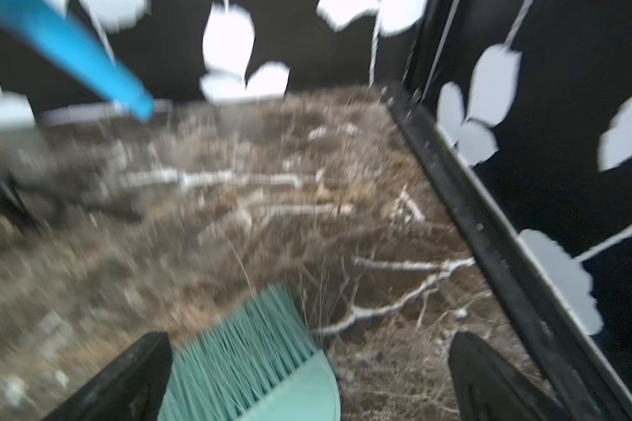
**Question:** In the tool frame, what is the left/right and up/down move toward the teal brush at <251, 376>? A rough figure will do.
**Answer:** 4 cm left and 13 cm down.

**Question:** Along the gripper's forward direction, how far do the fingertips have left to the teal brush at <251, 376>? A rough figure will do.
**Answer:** 7 cm.

